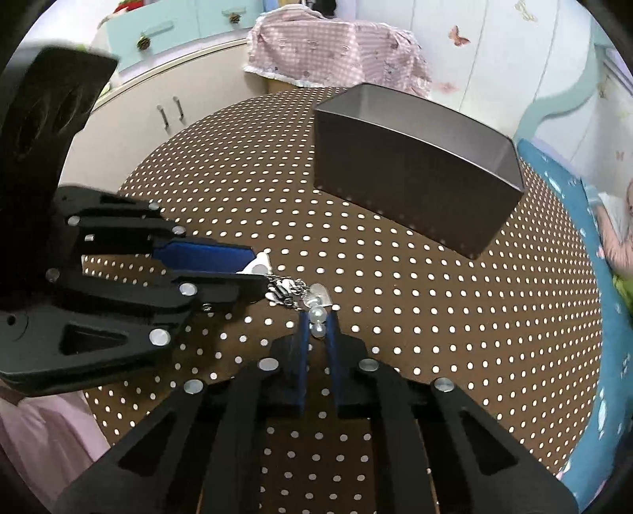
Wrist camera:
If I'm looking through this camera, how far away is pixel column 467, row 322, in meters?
0.128 m.
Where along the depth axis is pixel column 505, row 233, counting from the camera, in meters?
It's roughly 0.168 m from the lens.
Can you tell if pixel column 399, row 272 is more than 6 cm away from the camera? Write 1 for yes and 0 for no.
1
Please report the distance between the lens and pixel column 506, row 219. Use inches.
4.5 in or so.
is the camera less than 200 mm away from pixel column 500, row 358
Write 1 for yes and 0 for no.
1
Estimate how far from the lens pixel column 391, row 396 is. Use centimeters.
6.0 cm or so.
